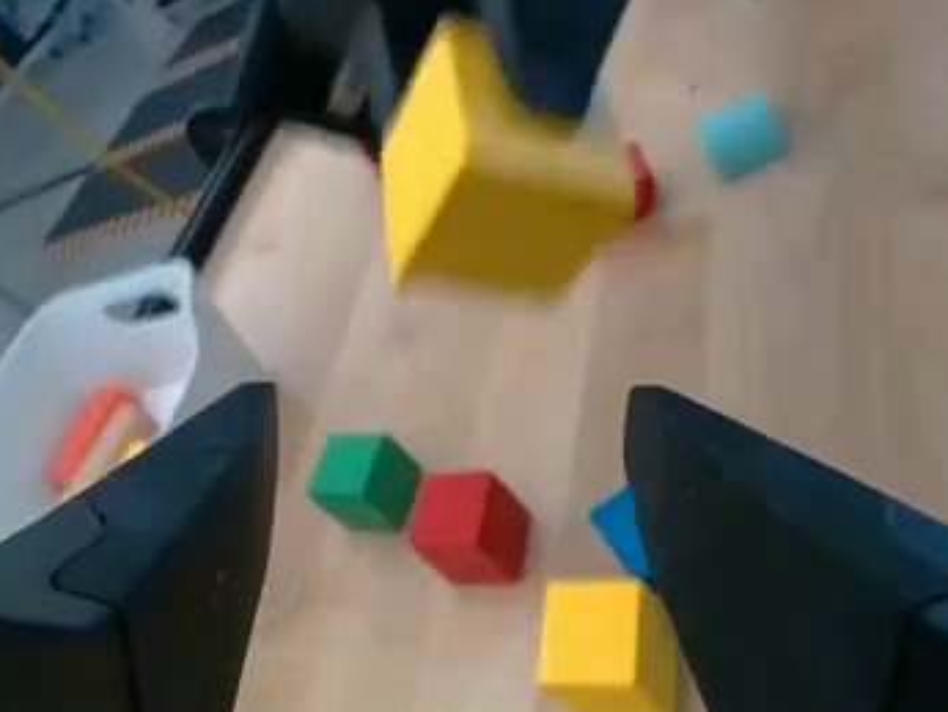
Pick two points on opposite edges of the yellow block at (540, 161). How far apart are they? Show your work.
Physical size ≈ 4.2 cm
Edge pixels: (386, 146), (630, 170)
Apparent size = √((630 - 386)² + (170 - 146)²) = 245 px
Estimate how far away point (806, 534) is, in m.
0.071
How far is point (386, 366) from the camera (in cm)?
43.1
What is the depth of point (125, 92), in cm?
415.9
